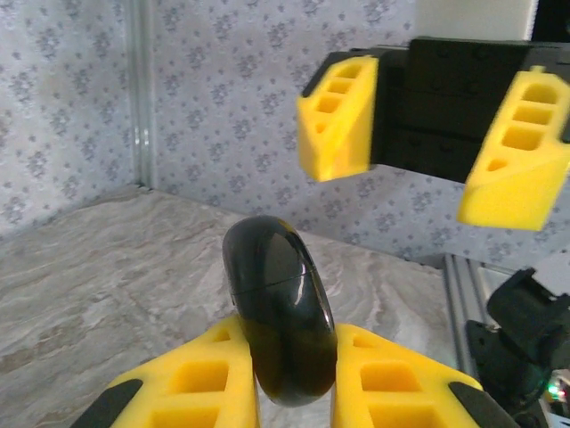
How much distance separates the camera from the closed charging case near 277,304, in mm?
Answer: 72 mm
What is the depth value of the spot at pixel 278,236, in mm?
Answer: 80 mm
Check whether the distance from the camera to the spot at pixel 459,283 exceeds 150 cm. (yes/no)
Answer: No
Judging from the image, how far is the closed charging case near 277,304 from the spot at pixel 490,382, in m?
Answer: 0.481 m
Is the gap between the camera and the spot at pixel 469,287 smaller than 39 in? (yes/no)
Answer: Yes
